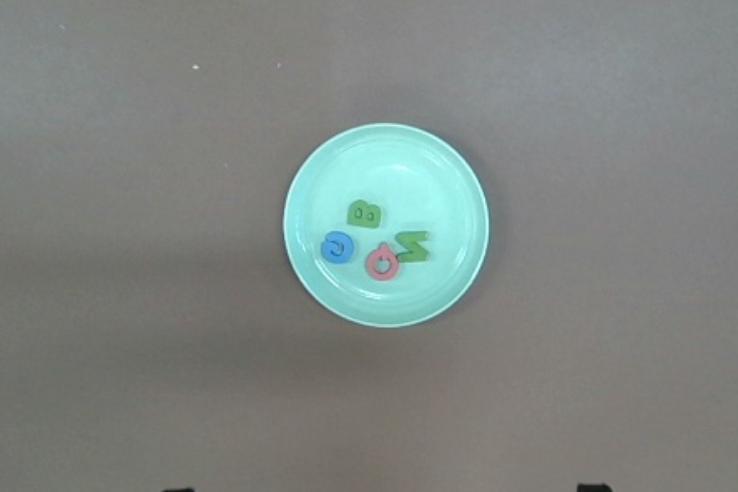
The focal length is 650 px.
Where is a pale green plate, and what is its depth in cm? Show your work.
Pixel: (386, 210)
Endpoints: (386, 123), (386, 326)
Span in pixels = 326 − 123 = 203 px
Real span ≈ 19.9 cm
Depth = focal length × real span ÷ span in pixels = 650 × 19.9 ÷ 203 = 63.7 cm
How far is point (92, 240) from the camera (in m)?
0.656
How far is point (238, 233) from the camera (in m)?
0.652
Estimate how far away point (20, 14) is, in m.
0.618
